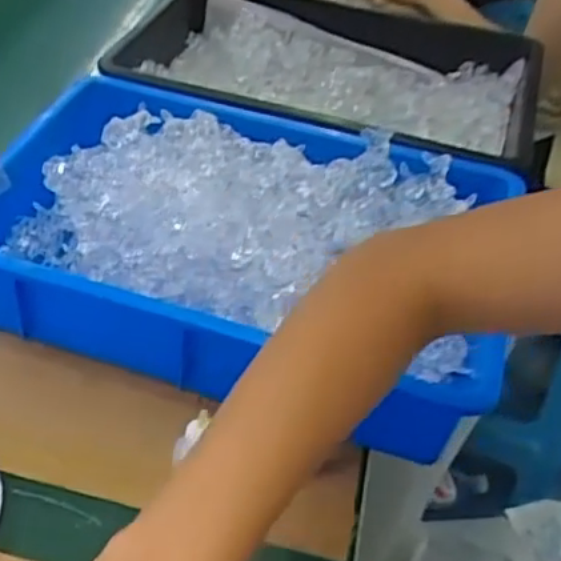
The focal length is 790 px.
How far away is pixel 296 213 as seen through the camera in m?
0.626

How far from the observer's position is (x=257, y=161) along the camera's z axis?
63.4cm

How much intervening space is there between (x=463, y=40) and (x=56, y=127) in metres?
0.462

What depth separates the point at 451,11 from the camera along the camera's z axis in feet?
3.653

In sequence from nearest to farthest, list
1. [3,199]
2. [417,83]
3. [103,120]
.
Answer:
[3,199] → [103,120] → [417,83]

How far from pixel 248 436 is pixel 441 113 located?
2.016ft

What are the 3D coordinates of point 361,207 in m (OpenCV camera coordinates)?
(0.064, -0.058, 0.629)

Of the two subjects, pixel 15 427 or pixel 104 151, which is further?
pixel 104 151

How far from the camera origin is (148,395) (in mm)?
571

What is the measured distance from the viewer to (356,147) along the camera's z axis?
0.674 metres

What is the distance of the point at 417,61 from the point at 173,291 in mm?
457

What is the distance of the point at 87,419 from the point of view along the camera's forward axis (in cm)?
56.1

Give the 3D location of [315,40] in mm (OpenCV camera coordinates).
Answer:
(39, -274, 907)

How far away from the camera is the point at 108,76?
2.362 feet

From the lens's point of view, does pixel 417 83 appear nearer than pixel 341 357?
No

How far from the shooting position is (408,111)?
892mm

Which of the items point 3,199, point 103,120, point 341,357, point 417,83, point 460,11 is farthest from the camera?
point 460,11

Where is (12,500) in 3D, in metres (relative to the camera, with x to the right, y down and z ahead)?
(-0.177, 0.146, 0.506)

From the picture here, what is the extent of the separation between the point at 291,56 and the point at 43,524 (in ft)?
1.994

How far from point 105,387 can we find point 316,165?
0.245m

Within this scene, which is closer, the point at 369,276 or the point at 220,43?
the point at 369,276

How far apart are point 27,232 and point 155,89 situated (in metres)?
0.187

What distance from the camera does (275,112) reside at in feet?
2.327
